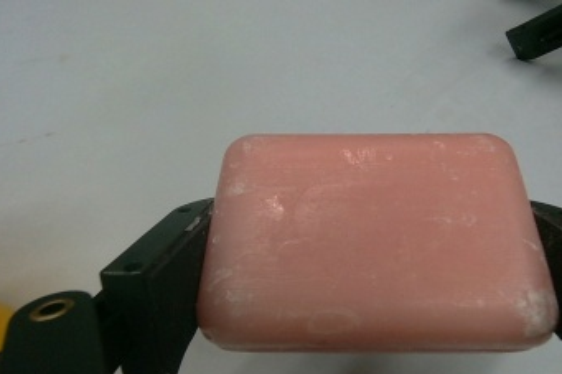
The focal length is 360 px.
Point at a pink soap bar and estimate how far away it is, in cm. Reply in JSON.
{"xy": [376, 256], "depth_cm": 7.4}
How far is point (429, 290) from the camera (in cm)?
7.1
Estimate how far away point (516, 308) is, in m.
0.069
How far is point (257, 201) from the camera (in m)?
0.081
